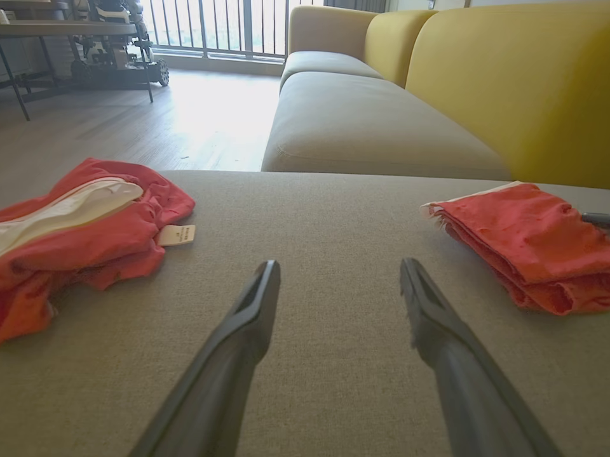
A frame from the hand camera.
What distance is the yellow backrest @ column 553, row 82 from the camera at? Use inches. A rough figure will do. Estimated at 24 inches.
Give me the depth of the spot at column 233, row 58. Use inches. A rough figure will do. Approximately 142 inches.
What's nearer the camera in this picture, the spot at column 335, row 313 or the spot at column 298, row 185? The spot at column 335, row 313 is closer.
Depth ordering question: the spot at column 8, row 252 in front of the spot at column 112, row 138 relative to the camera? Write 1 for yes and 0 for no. 1
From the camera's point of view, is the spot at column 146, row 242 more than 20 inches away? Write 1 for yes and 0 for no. 0
